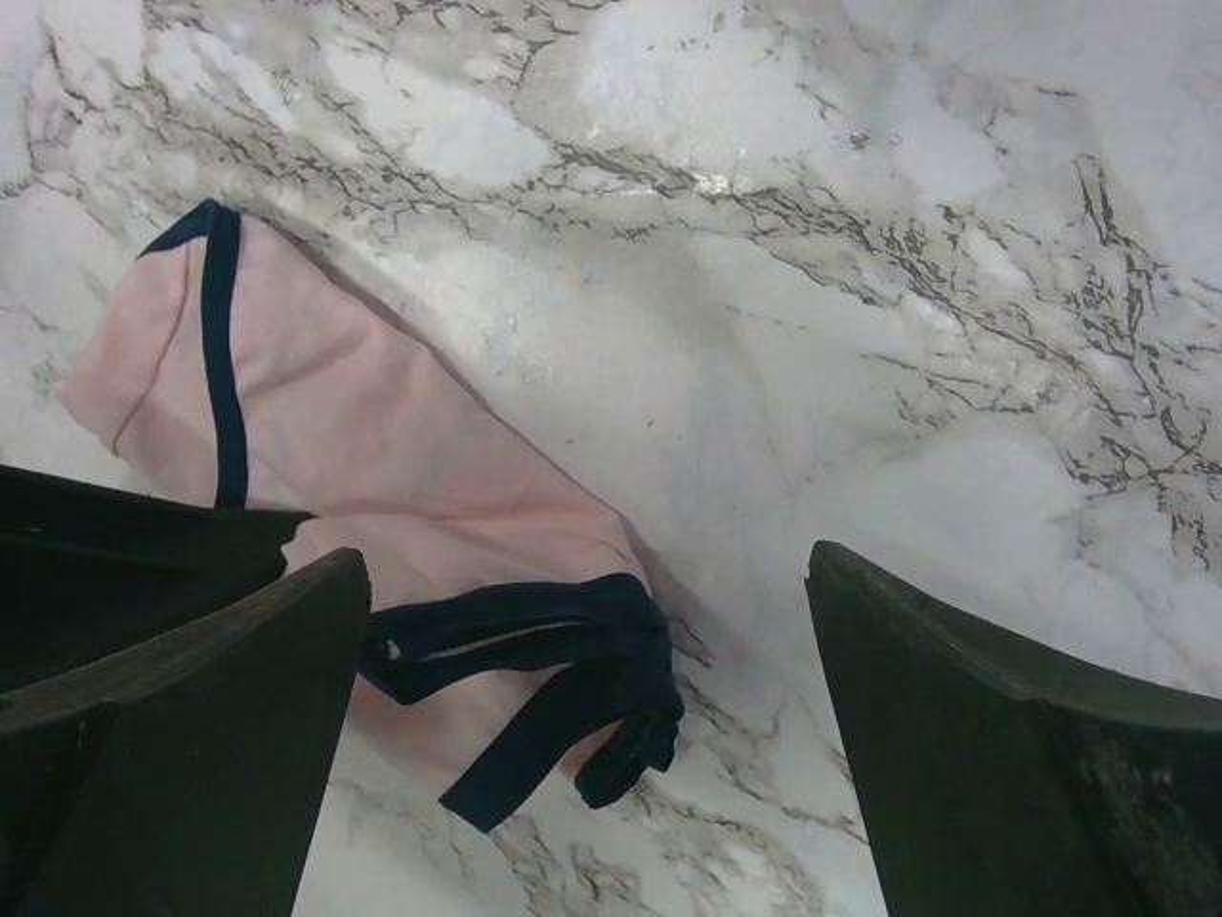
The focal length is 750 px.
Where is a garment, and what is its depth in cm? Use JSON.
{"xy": [231, 373], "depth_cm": 22.1}
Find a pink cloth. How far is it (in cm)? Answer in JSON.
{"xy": [367, 440], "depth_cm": 21.5}
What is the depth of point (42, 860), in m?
0.065
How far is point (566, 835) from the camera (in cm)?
23.7
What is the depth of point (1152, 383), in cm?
17.1
